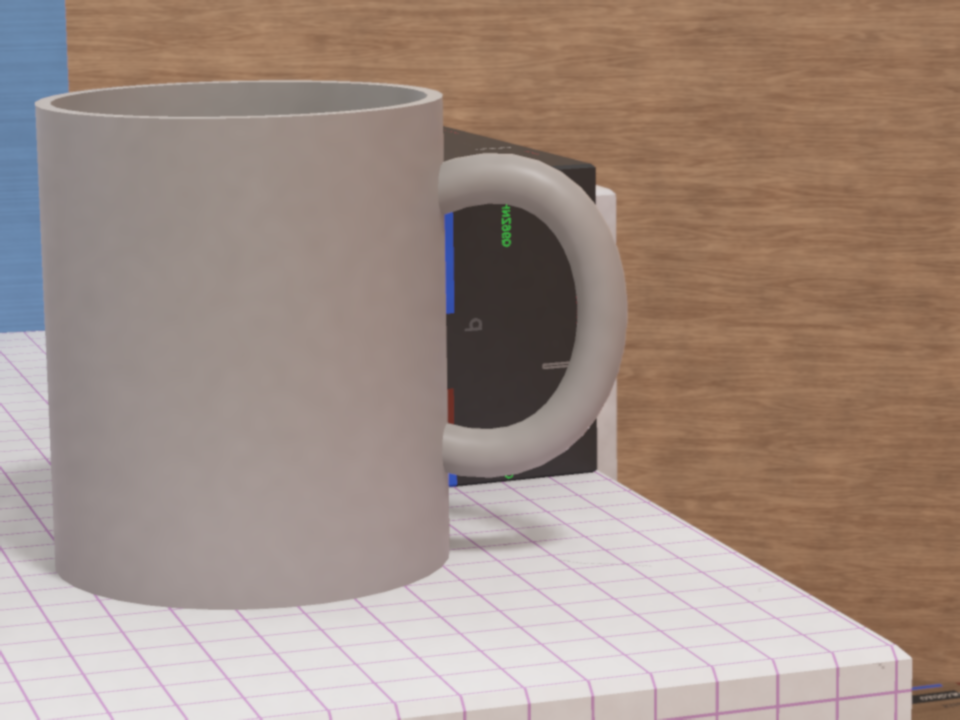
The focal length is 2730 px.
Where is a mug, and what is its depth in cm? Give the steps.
Location: (277, 337)
Edge pixels: (46, 353), (626, 328)
Apparent span = √((626 − 46)² + (353 − 328)²) = 581 px
Actual span ≈ 11.5 cm
Depth = focal length × actual span ÷ apparent span = 2730 × 11.5 ÷ 581 = 54.0 cm
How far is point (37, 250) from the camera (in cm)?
82.4
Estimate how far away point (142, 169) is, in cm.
51.1
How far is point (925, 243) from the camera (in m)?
3.341
